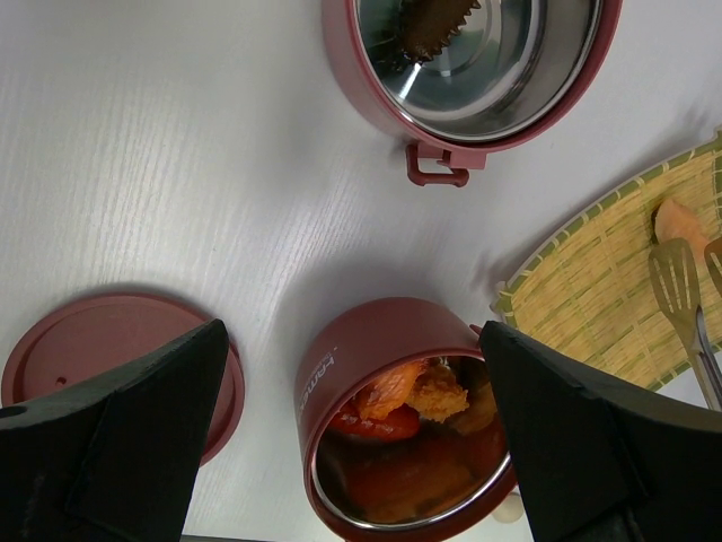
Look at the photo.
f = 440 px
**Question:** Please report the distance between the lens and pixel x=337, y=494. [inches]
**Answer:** About 10.8 in

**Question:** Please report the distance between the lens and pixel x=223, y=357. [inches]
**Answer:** About 5.7 in

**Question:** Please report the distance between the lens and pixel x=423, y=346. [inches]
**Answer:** About 9.2 in

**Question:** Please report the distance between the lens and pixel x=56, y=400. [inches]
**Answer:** About 3.2 in

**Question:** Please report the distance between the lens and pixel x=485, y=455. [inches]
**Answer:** About 11.9 in

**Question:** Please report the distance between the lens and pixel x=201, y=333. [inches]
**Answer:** About 5.0 in

